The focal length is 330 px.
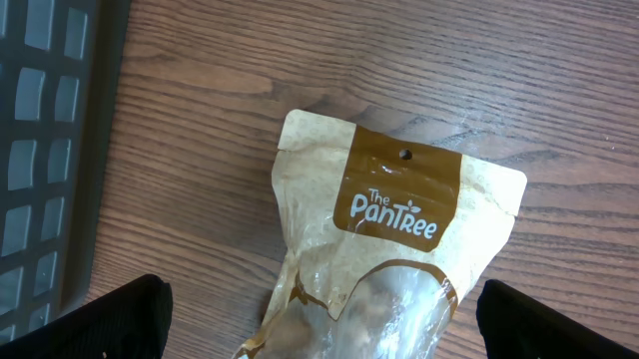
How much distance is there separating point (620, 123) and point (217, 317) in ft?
0.982

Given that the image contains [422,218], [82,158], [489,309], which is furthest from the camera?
[82,158]

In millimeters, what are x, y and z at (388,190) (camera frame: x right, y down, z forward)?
(39, 6, 186)

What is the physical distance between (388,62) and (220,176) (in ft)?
0.455

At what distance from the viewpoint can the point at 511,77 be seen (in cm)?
19.9

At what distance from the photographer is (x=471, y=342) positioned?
22.1cm

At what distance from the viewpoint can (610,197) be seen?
199 millimetres

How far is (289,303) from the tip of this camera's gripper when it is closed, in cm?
11.9

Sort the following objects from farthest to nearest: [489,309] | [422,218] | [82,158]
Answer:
[82,158] → [422,218] → [489,309]

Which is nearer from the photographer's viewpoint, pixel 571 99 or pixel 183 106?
pixel 571 99

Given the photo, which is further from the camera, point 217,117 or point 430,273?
point 217,117

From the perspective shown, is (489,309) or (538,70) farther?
(538,70)

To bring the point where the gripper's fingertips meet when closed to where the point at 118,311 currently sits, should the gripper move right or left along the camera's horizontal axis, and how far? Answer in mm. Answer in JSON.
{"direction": "left", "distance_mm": 46}

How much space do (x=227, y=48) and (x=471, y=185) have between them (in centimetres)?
18.4

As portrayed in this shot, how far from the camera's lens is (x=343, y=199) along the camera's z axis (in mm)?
184

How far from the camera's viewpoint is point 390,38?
0.676ft

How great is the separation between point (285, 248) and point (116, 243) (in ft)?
0.442

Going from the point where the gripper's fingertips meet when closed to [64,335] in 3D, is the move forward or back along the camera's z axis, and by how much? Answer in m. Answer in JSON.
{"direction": "back", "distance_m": 0.034}

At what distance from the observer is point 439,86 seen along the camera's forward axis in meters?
0.205

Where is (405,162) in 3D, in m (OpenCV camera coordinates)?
(0.051, -0.011, 0.195)

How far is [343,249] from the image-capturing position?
18.3 centimetres

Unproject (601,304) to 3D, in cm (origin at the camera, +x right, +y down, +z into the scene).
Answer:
(18.1, 8.0, 20.7)

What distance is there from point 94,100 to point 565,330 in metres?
0.259

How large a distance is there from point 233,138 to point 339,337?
14.6 cm

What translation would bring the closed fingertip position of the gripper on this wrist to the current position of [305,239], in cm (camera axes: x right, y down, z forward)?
(-0.9, 0.1, 9.3)

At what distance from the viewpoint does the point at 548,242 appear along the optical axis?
20.7 centimetres

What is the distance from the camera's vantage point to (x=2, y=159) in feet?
0.502
